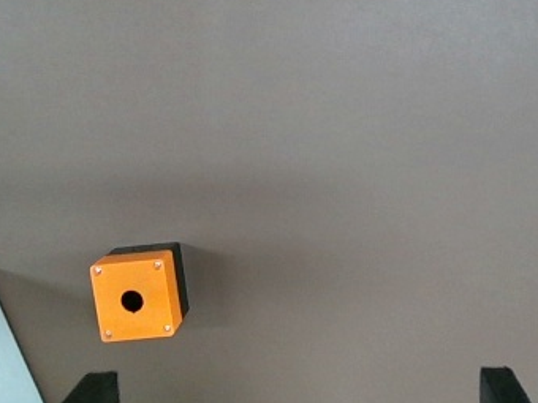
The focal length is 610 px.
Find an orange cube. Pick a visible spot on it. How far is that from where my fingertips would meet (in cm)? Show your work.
Where the fingertips would meet: pixel (300, 378), depth ≈ 16.4 cm
Orange cube: pixel (140, 290), depth ≈ 58.4 cm
Ahead = object depth − fingertip depth = 58.4 − 16.4 = 42.0 cm
Right of the fingertips ≈ -18.1 cm
Down from the fingertips ≈ 6.9 cm
Straight-line distance = √(ahead² + right² + down²) = √(42.0² + (-18.1)² + 6.9²) = 46.3 cm
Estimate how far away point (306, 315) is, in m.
0.653
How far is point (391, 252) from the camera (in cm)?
64.3
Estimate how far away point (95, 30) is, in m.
0.616
